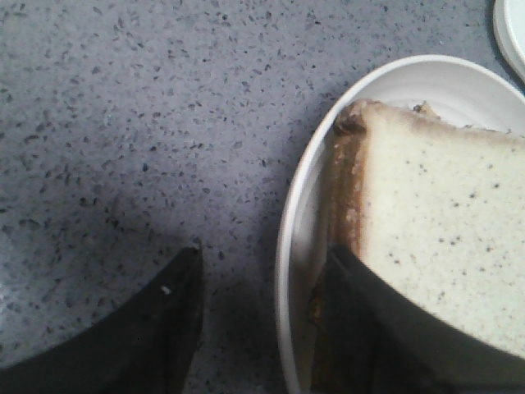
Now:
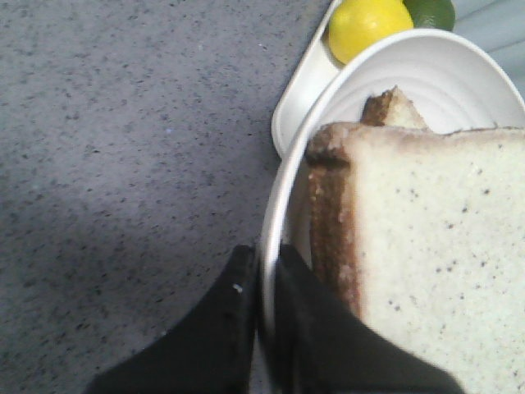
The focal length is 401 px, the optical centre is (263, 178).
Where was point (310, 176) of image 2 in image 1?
moved
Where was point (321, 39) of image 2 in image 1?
out of view
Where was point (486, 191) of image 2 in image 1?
moved
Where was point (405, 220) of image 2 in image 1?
moved
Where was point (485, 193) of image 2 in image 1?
moved
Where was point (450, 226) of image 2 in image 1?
moved
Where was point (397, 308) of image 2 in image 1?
moved
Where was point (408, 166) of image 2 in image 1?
moved
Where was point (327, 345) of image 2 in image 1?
on the gripper
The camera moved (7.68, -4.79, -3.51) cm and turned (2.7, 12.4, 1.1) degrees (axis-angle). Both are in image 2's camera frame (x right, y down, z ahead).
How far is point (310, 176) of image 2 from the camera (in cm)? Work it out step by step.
In image 1: it moved, so can't triangulate
Depth by eye ≈ 13.5 cm
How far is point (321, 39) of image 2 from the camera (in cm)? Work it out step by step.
In image 1: out of view, so can't triangulate
Depth by eye ≈ 37.3 cm
